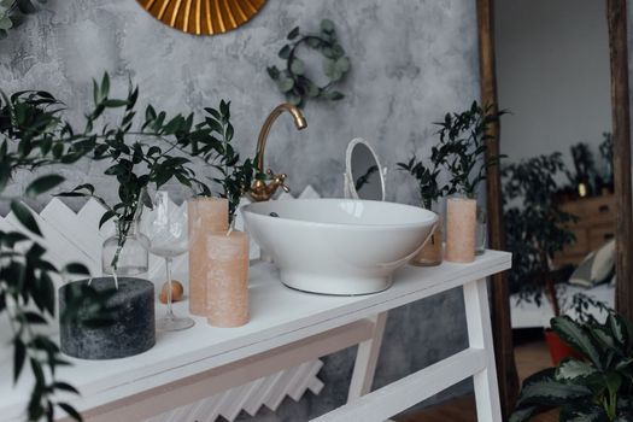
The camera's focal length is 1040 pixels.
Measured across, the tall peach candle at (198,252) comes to 0.06 metres.
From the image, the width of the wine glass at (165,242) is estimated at 0.06 metres.
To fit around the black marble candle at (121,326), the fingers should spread 0.15 metres.
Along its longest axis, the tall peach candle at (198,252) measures 0.20 metres.
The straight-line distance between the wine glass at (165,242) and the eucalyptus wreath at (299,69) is 0.82 metres.
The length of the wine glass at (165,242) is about 0.23 metres.
